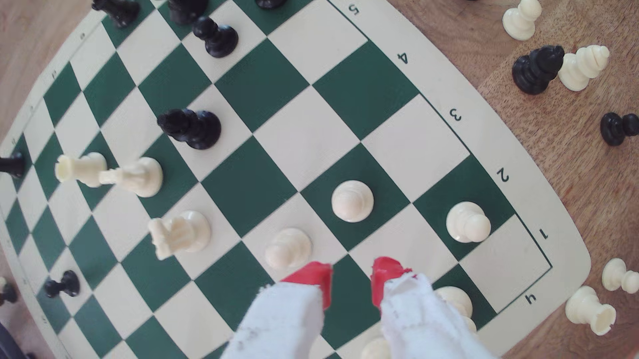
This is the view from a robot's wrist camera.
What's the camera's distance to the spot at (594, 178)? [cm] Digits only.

17.4

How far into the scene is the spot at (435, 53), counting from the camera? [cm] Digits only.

18.6

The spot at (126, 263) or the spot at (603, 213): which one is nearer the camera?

spot at (603, 213)

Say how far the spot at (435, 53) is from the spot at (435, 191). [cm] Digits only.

6.7

